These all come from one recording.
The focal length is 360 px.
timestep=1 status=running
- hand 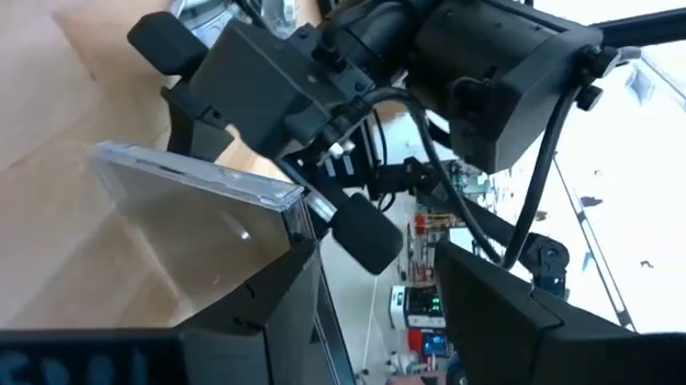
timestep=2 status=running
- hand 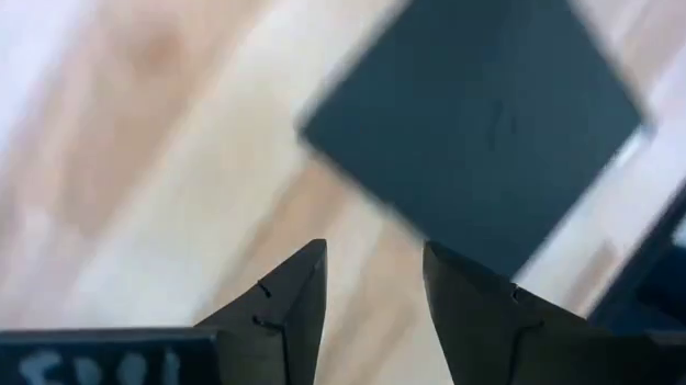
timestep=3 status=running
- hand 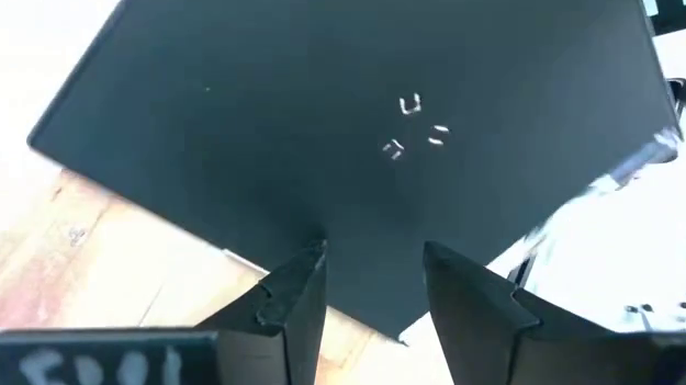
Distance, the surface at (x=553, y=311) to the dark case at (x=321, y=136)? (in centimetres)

7.6 cm.

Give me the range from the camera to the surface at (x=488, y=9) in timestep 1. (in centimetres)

15.2 cm.

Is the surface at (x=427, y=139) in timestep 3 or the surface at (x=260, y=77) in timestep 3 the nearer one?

The surface at (x=260, y=77) in timestep 3.

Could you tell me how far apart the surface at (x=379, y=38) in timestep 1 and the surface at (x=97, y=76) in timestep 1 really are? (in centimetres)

16.8 cm.

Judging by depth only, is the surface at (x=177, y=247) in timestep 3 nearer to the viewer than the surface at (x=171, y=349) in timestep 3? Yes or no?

No.

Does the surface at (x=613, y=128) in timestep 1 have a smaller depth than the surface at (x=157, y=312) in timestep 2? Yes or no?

No.

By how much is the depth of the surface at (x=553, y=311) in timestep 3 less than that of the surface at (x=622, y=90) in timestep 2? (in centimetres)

14.5 cm.

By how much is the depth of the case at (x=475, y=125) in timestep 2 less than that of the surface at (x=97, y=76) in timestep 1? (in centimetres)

3.2 cm.

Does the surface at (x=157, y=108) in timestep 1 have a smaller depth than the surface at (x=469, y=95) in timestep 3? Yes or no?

No.

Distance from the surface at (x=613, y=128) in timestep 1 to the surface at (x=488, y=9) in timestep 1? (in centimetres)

435.3 cm.

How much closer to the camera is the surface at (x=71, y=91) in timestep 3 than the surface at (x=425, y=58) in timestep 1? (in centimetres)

6.6 cm.

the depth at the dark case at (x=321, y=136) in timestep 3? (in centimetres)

11.1 cm.

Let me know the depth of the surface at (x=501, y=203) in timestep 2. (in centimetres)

19.7 cm.

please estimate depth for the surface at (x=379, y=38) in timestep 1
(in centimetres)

15.9 cm.

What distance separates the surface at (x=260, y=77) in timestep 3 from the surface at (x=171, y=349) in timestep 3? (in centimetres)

8.0 cm.

